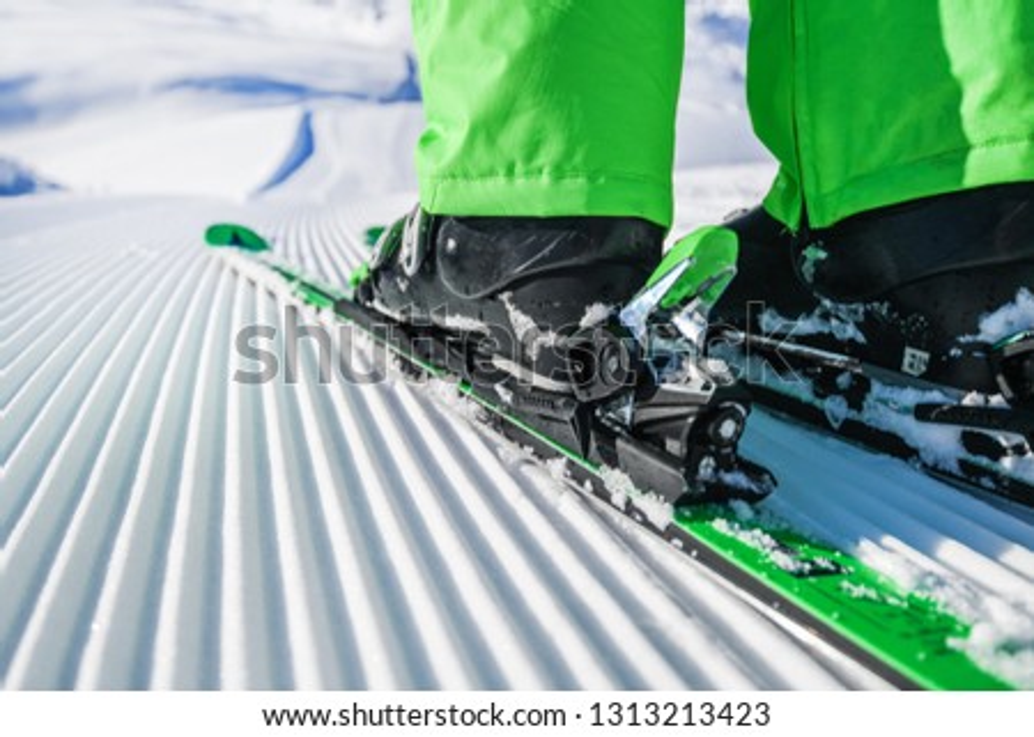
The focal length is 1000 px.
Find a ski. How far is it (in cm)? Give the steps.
Position in the image: (674, 499)
Edges: (212, 230), (1005, 685)
Apparent size = √((1005 - 212)² + (685 - 230)²) = 914 px
Real size ≈ 75.0 cm
Depth = focal length · real size / apparent size = 1000 · 75.0 / 914 = 82.1 cm
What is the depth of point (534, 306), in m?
0.99
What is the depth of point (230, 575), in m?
0.81
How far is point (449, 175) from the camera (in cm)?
98.7
